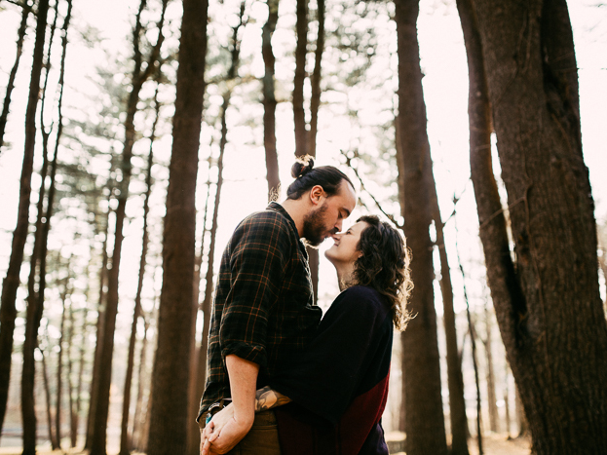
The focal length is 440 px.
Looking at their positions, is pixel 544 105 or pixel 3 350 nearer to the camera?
pixel 544 105

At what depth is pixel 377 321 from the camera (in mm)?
1996

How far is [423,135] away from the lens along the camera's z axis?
21.9 ft

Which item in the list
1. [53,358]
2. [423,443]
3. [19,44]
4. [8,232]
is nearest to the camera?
[423,443]

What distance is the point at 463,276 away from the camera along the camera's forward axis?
6.25m

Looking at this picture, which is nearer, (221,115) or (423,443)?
(423,443)

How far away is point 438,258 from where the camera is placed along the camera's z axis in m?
9.54

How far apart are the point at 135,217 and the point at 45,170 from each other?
26.0ft

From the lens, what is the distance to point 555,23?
12.7 ft

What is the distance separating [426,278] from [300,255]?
445 centimetres

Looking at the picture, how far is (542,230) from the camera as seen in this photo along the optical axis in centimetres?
343

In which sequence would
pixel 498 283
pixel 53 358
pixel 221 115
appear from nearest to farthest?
1. pixel 498 283
2. pixel 221 115
3. pixel 53 358

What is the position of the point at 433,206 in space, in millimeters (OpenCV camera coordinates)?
(2650, -438, 9013)

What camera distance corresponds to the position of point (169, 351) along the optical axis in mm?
5584

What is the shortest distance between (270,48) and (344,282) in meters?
8.39

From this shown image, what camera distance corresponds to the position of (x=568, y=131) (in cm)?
361

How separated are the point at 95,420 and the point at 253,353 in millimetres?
11451

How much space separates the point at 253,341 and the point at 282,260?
352 millimetres

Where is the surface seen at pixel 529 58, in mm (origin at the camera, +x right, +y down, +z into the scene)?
(1902, -1418, 3702)

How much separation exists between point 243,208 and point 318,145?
4.29 m

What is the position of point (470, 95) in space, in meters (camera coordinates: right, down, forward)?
(1.79, -1.41, 4.72)

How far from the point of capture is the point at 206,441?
167cm

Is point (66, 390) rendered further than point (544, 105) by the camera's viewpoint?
Yes
